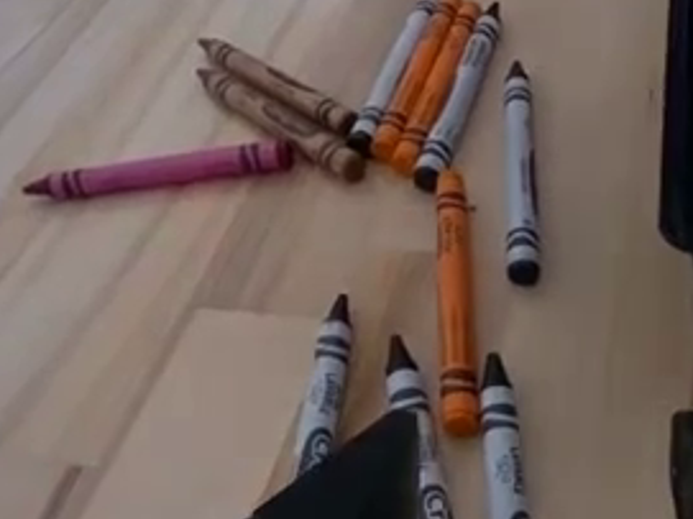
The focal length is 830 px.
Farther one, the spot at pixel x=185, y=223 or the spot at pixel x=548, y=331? the spot at pixel x=185, y=223
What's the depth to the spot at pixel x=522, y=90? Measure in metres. 0.25 m
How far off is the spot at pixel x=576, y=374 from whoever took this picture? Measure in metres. 0.19 m
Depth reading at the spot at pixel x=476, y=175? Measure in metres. 0.24 m
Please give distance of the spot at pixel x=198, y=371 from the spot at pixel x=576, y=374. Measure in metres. 0.10 m
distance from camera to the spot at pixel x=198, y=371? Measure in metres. 0.22 m
